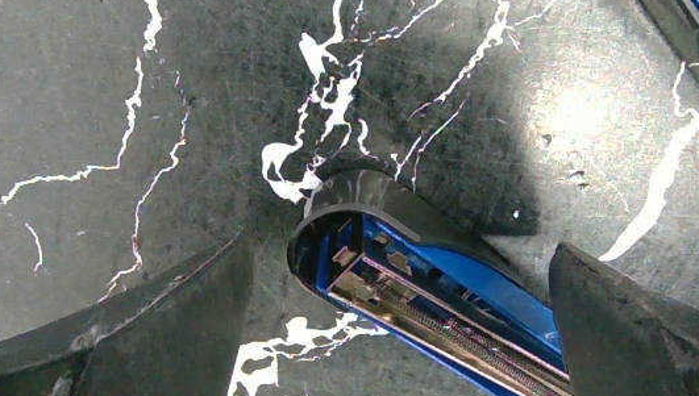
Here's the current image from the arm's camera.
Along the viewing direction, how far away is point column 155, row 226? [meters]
0.157 meters from the camera.
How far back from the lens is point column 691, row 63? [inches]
It's roughly 5.0 inches from the lens.
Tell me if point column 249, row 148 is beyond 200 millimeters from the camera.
No
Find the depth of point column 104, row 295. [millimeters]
I'd say 169 millimeters.
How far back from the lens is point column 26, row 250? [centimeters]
It's 16.2 centimeters away.
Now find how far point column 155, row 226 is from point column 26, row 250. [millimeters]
They're about 36 millimeters apart.
